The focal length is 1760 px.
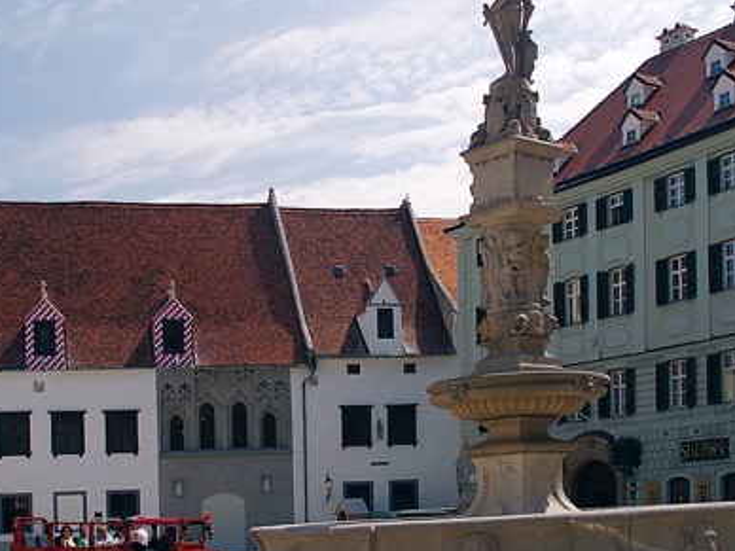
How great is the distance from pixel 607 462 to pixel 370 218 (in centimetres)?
1788

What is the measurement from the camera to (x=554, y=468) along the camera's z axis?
18.2m

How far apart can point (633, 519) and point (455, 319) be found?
151ft

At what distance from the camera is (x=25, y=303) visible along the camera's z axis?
196 ft

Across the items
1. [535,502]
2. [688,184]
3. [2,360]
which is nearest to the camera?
[535,502]

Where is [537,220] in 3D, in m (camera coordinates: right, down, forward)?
(1.80, -0.58, 18.74)

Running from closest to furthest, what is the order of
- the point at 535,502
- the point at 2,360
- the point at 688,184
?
the point at 535,502 < the point at 688,184 < the point at 2,360

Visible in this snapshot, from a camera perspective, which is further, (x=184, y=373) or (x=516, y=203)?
(x=184, y=373)

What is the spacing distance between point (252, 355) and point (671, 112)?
17255mm

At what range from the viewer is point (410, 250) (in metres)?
64.7

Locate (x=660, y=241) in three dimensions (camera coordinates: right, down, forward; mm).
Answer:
(8046, -939, 48540)

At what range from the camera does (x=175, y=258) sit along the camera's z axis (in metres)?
62.6

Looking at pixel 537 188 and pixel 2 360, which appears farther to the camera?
pixel 2 360

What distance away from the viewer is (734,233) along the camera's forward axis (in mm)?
45764

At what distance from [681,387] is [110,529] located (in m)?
20.8

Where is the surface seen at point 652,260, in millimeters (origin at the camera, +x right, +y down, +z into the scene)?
(7873, -420, 48760)

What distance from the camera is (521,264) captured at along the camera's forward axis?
18691mm

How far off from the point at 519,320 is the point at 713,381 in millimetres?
29188

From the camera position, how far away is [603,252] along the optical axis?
51137 mm

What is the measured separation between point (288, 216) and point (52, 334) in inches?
423

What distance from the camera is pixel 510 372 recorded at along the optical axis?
18104 millimetres

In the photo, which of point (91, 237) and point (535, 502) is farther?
point (91, 237)

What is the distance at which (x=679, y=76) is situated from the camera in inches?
2046
